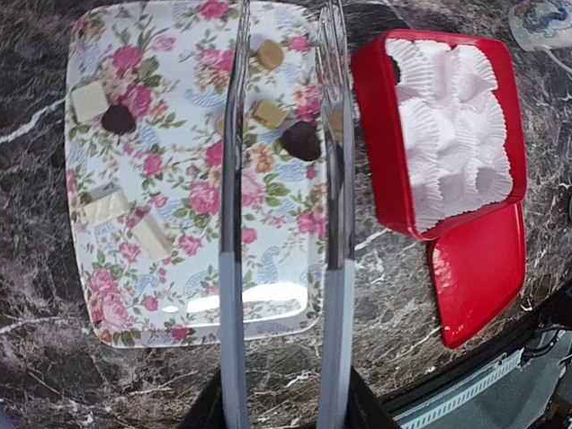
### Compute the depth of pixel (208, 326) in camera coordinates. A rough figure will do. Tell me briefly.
In camera coordinates, pixel (208, 326) has a depth of 26 cm.

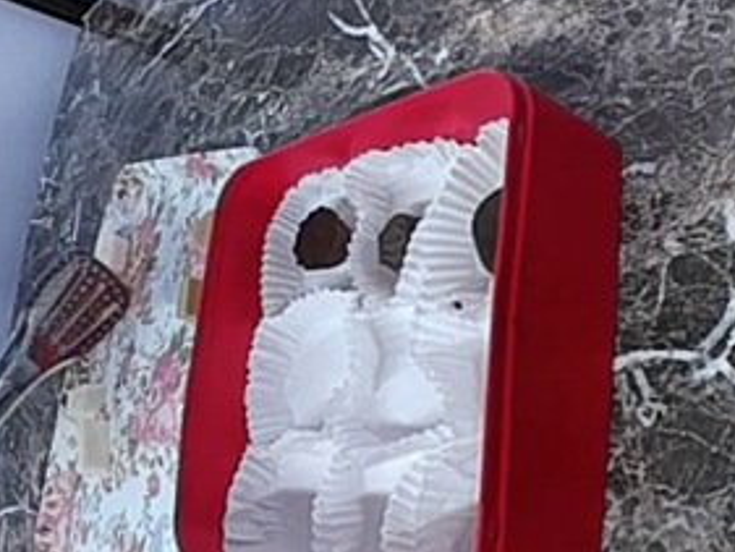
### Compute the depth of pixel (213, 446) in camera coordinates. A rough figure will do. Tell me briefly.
In camera coordinates, pixel (213, 446) has a depth of 40 cm.

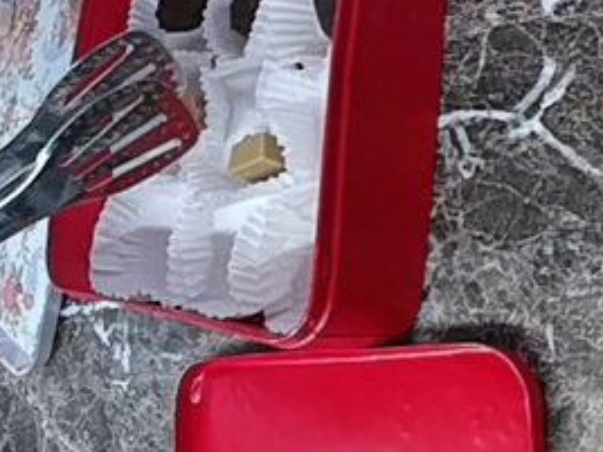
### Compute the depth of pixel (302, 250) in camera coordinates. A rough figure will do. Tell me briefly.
In camera coordinates, pixel (302, 250) has a depth of 31 cm.

